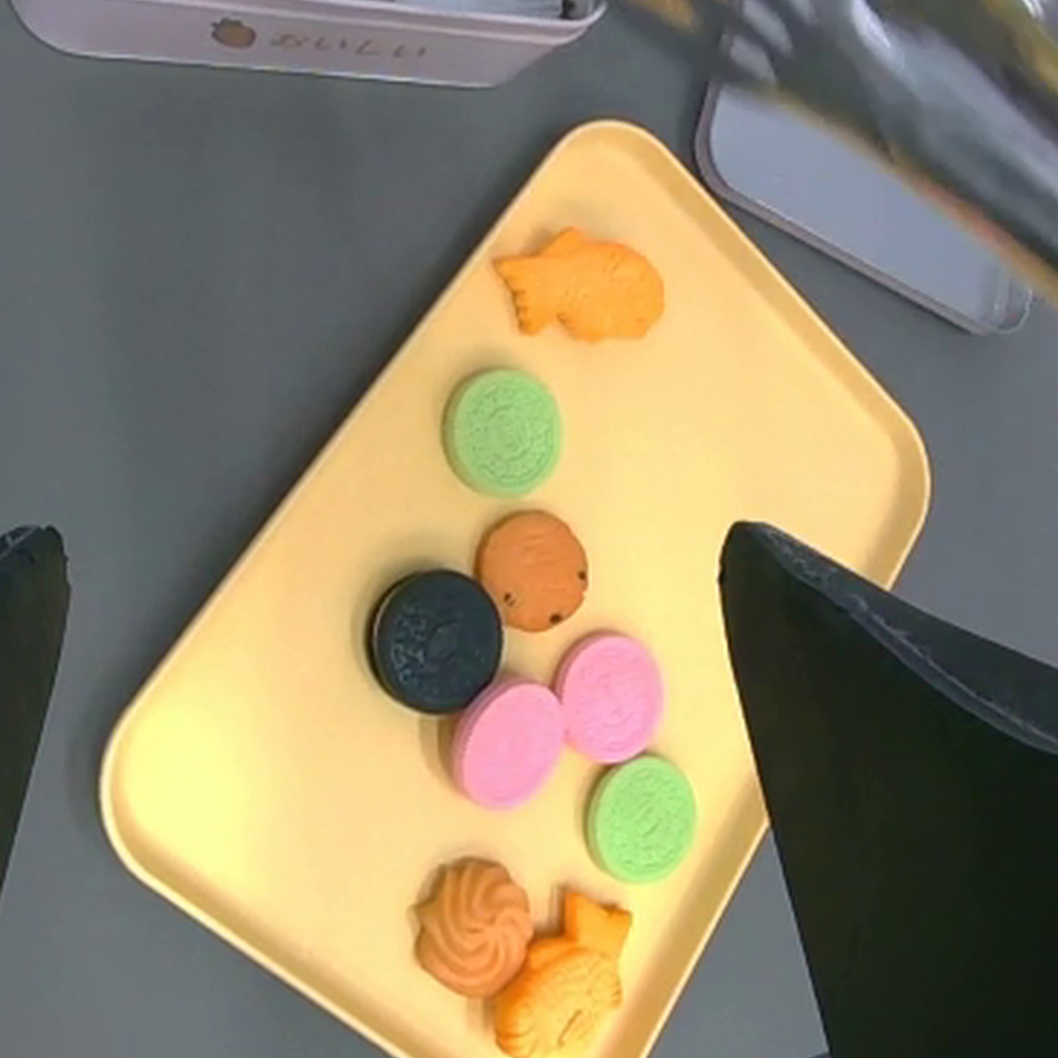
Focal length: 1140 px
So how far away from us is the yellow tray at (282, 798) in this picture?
That's 13.7 inches.
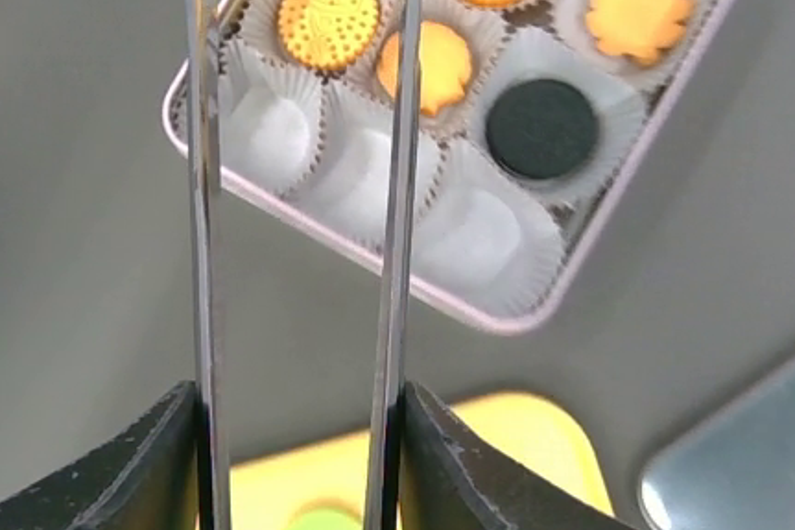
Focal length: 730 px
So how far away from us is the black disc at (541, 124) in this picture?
That's 12.5 inches.
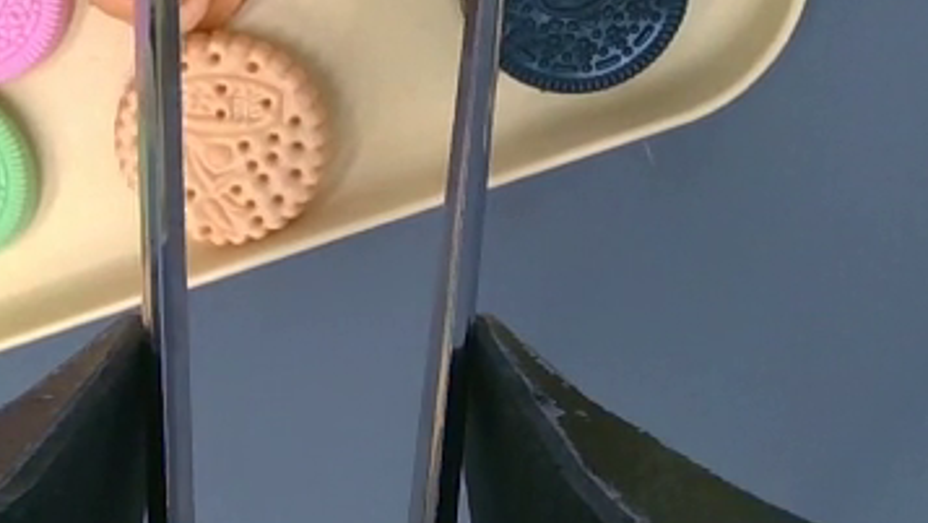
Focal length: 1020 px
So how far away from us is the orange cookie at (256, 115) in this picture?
That's 8.9 inches.
